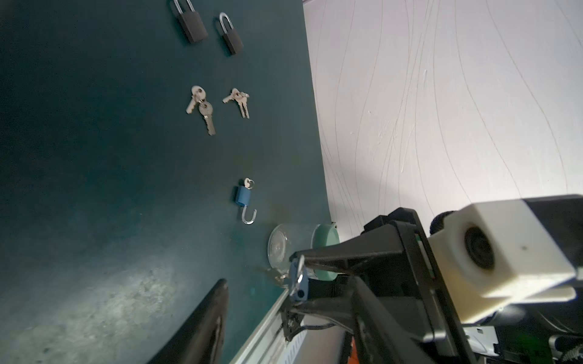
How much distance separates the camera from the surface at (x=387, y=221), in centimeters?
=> 17 cm
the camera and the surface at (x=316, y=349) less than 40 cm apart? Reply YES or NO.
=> NO
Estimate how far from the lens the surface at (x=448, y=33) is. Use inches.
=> 21 in
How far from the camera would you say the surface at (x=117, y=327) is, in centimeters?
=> 17 cm
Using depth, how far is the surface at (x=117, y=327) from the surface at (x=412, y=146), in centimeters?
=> 69 cm
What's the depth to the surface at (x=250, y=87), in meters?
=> 0.36 m
